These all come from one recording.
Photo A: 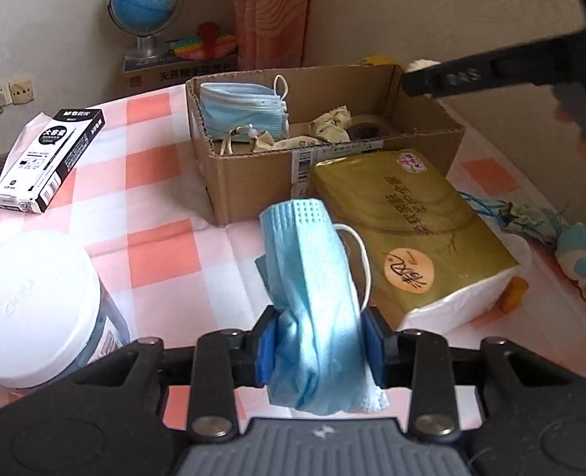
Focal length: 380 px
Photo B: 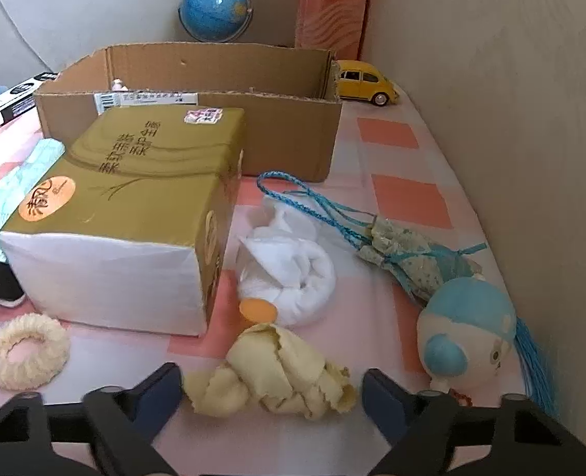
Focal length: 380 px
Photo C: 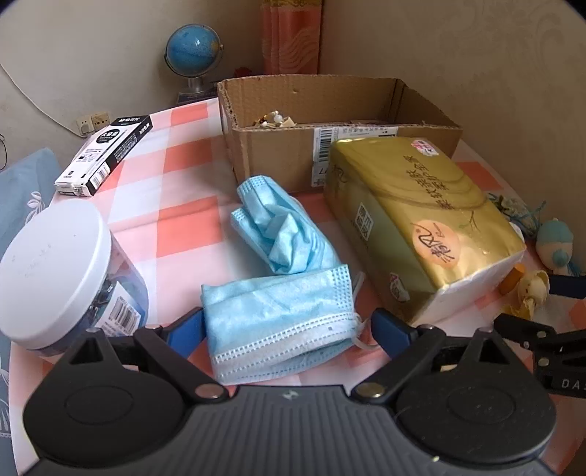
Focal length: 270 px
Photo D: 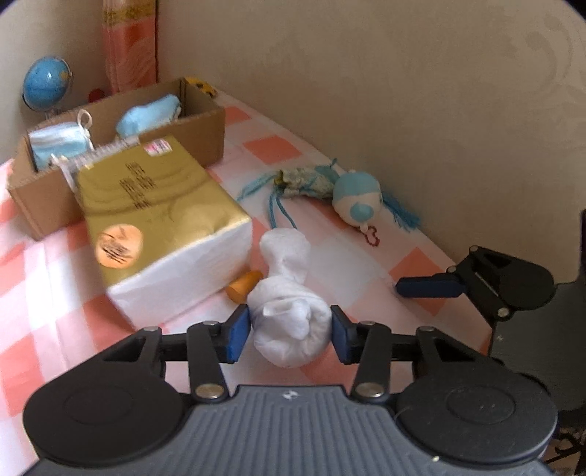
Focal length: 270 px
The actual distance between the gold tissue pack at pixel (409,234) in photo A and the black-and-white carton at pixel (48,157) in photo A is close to 35 centimetres.
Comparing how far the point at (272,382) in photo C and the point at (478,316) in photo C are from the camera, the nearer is the point at (272,382) in photo C.
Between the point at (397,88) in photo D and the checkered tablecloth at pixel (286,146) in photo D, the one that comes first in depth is the point at (397,88) in photo D.
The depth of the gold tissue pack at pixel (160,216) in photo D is 15 centimetres.
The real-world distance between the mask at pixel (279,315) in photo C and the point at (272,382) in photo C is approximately 4 centimetres.
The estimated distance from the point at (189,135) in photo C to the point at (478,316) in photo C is 36 centimetres.
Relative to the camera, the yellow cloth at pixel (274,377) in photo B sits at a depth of 13 centimetres.
